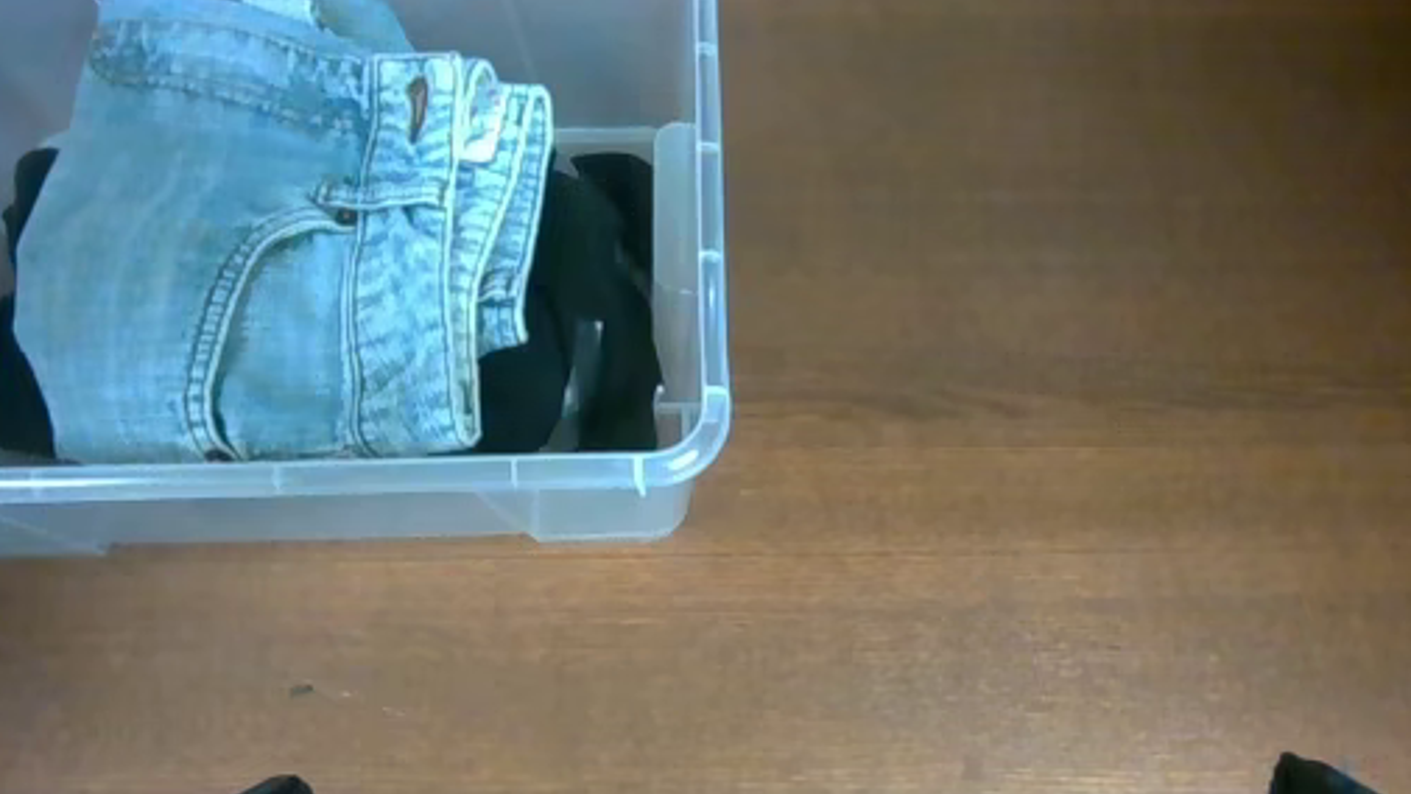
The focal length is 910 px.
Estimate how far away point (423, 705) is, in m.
0.412
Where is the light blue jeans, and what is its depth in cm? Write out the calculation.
Position in the image: (275, 250)
Endpoints: (26, 227), (535, 227)
Apparent size = 535 − 26 = 509 px
Physical size ≈ 19.9 cm
Depth = focal length × physical size / apparent size = 910 × 19.9 / 509 = 35.6 cm
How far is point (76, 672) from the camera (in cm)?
41.0
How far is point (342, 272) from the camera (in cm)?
35.2
